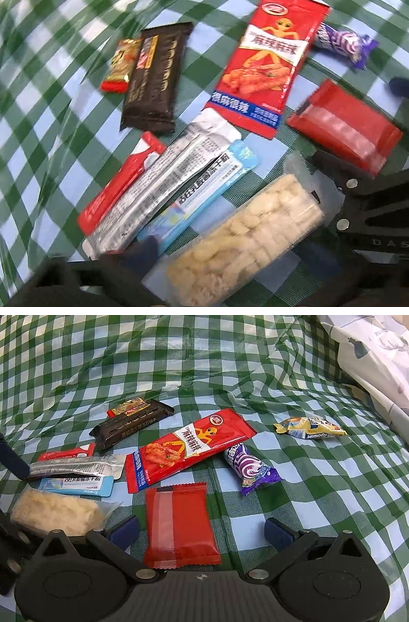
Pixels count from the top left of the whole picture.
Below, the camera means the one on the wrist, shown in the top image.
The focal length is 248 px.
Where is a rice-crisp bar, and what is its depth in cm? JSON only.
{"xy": [246, 240], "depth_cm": 14.2}
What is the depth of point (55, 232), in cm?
18.2
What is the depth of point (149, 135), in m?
0.189
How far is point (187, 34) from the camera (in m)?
0.208
